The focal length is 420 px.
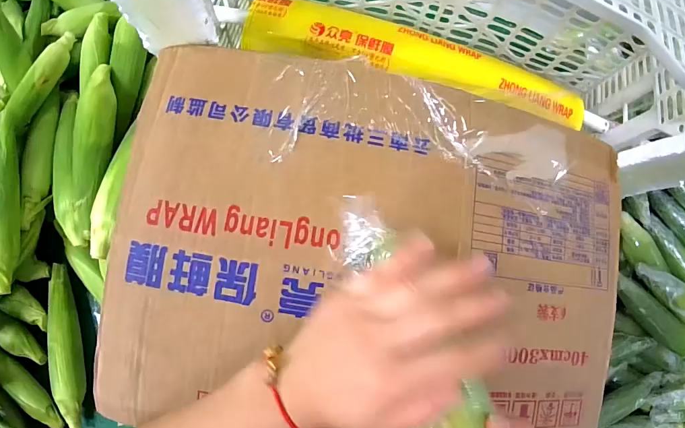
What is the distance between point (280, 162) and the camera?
1.117ft

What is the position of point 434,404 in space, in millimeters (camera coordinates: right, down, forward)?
(46, 96, 191)

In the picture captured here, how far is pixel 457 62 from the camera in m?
0.436

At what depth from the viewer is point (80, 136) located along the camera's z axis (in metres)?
0.478

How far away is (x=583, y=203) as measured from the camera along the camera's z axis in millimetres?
373

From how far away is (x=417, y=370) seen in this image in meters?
0.196

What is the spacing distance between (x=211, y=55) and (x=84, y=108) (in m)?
0.269

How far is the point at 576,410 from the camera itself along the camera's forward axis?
0.329m

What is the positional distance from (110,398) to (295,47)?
15.43 inches

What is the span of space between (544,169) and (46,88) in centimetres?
68.4

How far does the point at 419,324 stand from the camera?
204 millimetres

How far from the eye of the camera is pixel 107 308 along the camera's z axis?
0.973 feet

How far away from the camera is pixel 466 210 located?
349 millimetres

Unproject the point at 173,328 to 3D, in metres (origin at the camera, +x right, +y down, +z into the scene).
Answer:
(-0.135, 0.089, 0.301)

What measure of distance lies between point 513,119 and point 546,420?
29.4cm

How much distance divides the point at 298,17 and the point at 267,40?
43 mm

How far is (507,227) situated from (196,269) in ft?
0.878

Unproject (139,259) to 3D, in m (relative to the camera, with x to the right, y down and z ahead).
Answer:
(-0.163, 0.035, 0.305)
